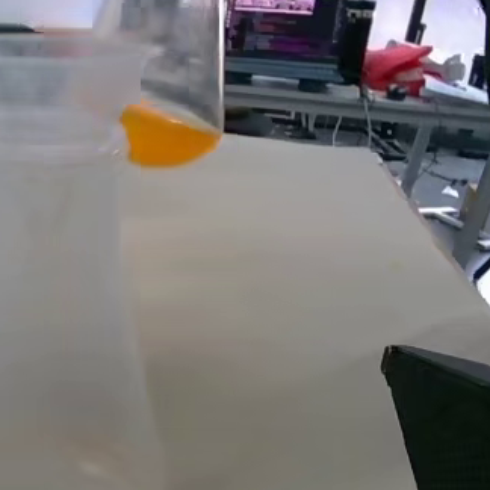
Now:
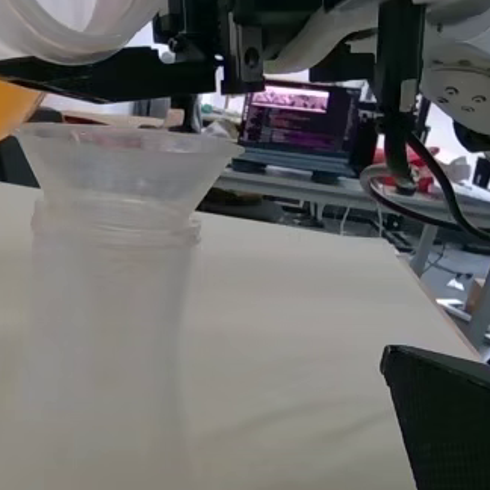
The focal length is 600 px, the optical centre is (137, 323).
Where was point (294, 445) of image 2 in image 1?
[261, 362]
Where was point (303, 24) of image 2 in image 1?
out of view
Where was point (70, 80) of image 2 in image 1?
moved
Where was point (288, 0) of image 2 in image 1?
out of view
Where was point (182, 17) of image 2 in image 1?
out of view
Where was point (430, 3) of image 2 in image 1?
out of view
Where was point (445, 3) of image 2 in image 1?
out of view
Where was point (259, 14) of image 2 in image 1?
out of view
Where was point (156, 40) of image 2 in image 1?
out of view
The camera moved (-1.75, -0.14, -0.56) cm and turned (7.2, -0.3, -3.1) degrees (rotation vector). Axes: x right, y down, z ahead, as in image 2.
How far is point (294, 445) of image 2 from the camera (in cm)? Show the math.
Same point in image 1: (261, 362)
Lens distortion: small
With the camera's turn undone = (261, 362) rotated by (-7.2, 0.3, 3.1) degrees = (262, 446)
Shift in x = 262 - 294 = -32 px
Pixels from centre = 262 - 137 = 125 px
Depth = (focal length × move right - pixels from centre × move ahead) / shift = (600 × (-1.75) - 125 × (-0.56)) / (-32) = (-1050 - (-70)) / (-32) = -980 / (-32) = 30.6 cm
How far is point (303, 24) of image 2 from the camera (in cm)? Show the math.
Same point in image 1: out of view, so can't triangulate
Estimated depth ≈ 19.3 cm
